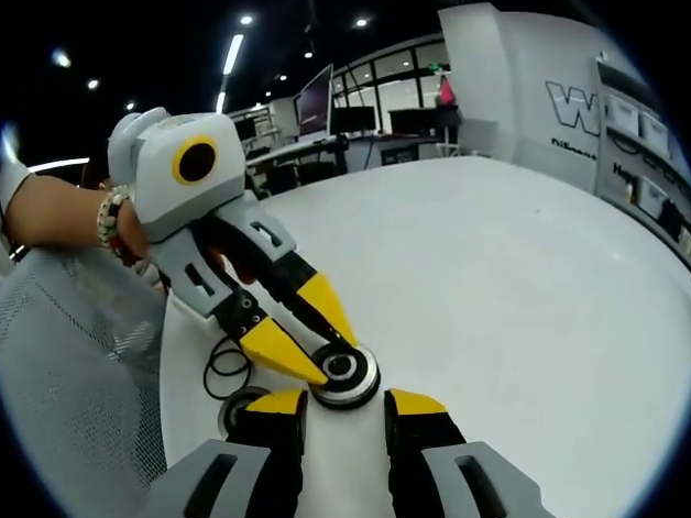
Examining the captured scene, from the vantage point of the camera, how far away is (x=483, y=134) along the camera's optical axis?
66.42 inches

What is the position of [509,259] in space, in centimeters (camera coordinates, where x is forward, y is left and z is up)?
(21.5, -18.5, 0.3)

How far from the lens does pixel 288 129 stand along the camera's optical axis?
4.594 metres

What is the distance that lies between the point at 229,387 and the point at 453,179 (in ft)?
1.933

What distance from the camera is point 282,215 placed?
16.19 inches

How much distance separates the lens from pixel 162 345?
0.167 metres

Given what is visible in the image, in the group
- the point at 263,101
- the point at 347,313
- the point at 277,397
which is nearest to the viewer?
the point at 277,397

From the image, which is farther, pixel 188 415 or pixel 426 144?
pixel 426 144

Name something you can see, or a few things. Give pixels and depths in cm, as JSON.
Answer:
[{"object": "small silver metal wheel", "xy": [346, 374], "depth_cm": 11.7}]

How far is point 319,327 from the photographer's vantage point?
136 mm

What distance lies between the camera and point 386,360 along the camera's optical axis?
5.59 inches

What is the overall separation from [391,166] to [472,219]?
1.463 feet

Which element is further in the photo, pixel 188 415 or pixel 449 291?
pixel 449 291

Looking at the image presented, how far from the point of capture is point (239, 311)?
10.9cm

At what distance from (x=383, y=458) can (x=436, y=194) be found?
0.431 meters

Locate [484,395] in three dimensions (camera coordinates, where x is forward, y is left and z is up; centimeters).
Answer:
(10.5, -8.5, -8.1)

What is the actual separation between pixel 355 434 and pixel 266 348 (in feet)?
0.227

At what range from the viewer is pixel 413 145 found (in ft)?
6.560
